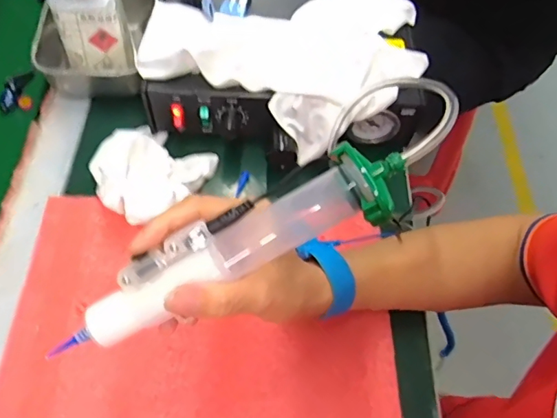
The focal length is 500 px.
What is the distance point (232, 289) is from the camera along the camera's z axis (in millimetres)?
248

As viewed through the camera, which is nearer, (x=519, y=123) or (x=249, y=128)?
(x=249, y=128)

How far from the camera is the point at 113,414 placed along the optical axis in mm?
321

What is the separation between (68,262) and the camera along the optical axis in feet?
1.229

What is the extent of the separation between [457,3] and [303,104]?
0.496m

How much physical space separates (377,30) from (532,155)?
4.246 feet

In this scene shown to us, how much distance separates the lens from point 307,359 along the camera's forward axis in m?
0.344

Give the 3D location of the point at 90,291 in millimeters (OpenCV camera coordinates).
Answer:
(-139, 61, 366)

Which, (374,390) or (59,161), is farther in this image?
(59,161)

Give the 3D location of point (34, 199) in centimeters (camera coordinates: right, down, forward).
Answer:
(-19.9, -0.8, 40.5)

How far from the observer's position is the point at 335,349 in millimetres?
348

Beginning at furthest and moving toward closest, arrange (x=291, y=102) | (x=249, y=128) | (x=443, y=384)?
(x=443, y=384) > (x=249, y=128) > (x=291, y=102)

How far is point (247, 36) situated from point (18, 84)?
222 millimetres

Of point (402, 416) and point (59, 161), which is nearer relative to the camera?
point (402, 416)

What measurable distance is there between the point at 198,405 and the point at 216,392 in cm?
1.4

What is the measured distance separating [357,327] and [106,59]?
307 mm

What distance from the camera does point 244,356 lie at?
1.131 ft

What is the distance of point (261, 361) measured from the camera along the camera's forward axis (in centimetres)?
34.4

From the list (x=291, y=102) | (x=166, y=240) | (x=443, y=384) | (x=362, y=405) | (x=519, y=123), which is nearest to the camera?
(x=166, y=240)

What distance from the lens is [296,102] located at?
40.5 cm

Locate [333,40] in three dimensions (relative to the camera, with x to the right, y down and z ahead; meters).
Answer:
(0.050, -0.155, 0.459)

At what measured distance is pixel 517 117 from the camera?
152.9 cm

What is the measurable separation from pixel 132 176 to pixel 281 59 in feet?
0.586
